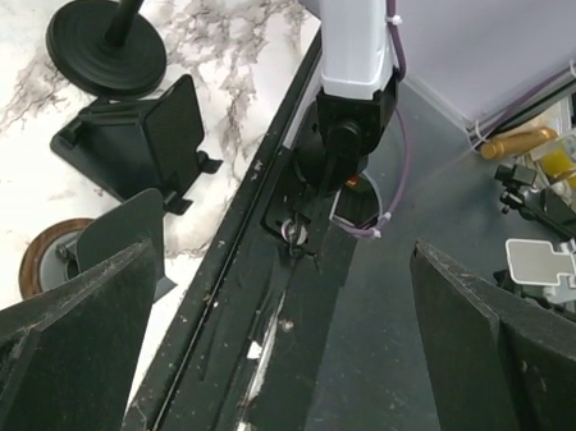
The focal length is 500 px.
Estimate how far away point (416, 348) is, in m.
0.562
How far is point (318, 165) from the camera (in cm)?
52.9
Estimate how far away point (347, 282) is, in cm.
54.7
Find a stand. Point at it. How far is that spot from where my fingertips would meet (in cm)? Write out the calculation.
Where the fingertips would meet: at (282, 256), depth ≈ 14.9 cm
Stand: at (135, 147), depth ≈ 38.8 cm
Forward = object depth - fingertip depth = 38.8 - 14.9 = 23.9 cm
Right of the fingertips ≈ -12.5 cm
Down from the fingertips ≈ -5.4 cm
Straight-line distance = √(forward² + right² + down²) = √(23.9² + (-12.5)² + (-5.4)²) = 27.5 cm
